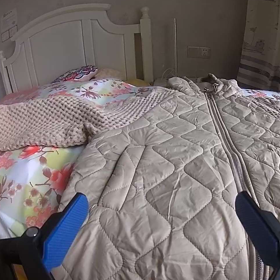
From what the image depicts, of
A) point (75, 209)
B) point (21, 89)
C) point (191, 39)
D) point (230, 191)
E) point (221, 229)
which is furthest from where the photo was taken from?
point (21, 89)

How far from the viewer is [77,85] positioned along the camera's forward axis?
0.591m

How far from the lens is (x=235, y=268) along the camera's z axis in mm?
133

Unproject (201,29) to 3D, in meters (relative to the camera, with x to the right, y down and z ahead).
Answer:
(0.420, -0.812, 1.060)

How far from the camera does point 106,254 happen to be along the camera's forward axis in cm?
16.7

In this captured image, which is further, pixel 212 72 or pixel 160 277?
pixel 212 72

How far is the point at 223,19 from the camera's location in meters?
0.981

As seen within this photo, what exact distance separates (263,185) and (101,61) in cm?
133.8

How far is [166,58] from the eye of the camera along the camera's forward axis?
3.990 ft

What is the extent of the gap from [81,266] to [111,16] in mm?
1413

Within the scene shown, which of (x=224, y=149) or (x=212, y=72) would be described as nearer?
(x=224, y=149)

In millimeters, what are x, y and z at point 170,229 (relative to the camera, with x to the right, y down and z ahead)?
(32, 100, 179)

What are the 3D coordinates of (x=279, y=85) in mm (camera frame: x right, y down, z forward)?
(719, -294, 688)

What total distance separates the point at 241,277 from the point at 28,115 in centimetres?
51.8

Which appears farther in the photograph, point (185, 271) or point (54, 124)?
point (54, 124)

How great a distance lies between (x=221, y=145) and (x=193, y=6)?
1.196 m

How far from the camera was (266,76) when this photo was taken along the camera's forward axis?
0.801 metres

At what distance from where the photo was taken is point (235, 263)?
0.136 meters

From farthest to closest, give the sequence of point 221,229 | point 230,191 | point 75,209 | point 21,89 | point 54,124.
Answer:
point 21,89, point 54,124, point 230,191, point 221,229, point 75,209

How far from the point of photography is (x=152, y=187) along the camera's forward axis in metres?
0.230

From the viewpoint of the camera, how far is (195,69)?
123.3 centimetres

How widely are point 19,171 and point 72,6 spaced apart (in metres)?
1.344

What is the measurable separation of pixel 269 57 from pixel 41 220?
1.172 metres
